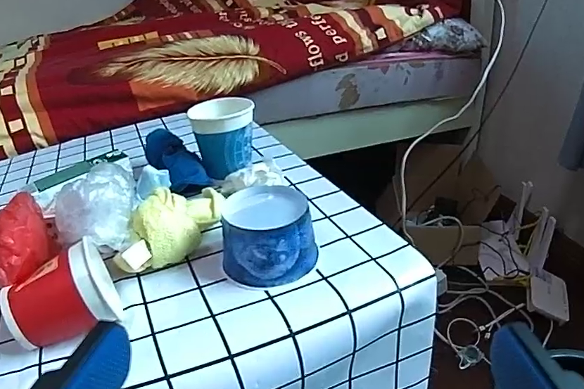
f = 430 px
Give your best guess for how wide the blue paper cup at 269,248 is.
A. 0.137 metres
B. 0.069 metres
B
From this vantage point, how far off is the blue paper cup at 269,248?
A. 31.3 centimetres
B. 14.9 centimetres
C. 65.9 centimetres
A
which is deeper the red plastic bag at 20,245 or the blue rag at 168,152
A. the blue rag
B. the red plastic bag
A
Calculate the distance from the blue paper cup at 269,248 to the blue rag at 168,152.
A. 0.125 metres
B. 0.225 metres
B
